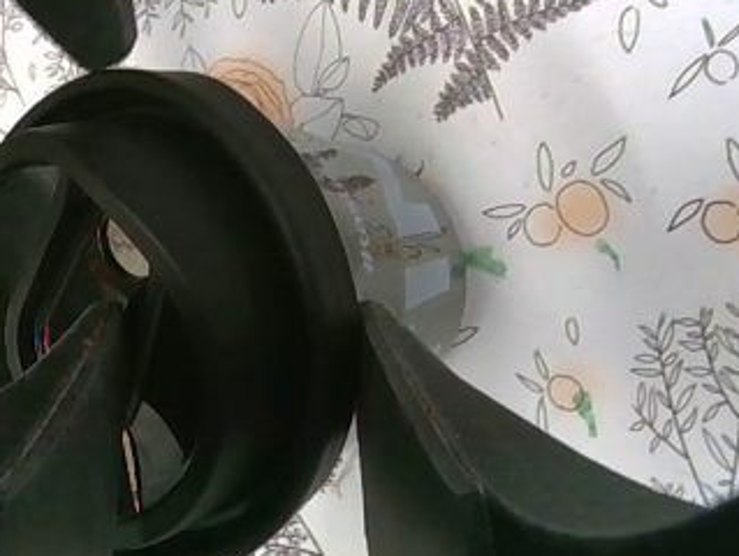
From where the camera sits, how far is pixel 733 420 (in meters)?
0.206

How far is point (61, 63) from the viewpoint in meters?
0.281

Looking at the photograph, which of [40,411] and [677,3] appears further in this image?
[677,3]

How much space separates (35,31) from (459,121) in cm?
15.1

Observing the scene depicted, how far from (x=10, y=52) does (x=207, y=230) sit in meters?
0.200

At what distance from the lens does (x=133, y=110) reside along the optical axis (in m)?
0.147

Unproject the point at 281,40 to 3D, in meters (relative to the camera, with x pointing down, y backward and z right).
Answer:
(-0.065, -0.245, -0.024)

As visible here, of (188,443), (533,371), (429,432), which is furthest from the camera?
(533,371)

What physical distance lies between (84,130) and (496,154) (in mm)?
113

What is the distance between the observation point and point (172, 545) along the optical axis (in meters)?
0.148

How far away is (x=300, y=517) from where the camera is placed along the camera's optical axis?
0.258 m

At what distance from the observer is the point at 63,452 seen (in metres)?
0.088

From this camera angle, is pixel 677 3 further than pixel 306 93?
No

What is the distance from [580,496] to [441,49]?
0.166 metres

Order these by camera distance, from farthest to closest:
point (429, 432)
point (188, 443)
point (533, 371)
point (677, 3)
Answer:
point (533, 371), point (677, 3), point (188, 443), point (429, 432)

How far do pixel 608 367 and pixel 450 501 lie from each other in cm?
14.8

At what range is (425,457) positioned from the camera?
88mm

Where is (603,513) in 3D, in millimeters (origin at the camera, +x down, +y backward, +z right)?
(18, -73, 17)

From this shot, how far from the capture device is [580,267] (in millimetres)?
217

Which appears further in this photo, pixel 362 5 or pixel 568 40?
pixel 362 5

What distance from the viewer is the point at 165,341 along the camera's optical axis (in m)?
0.136

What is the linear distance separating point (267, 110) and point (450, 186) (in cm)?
5.7

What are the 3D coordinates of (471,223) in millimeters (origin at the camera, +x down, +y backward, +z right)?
(-14, -227, 24)
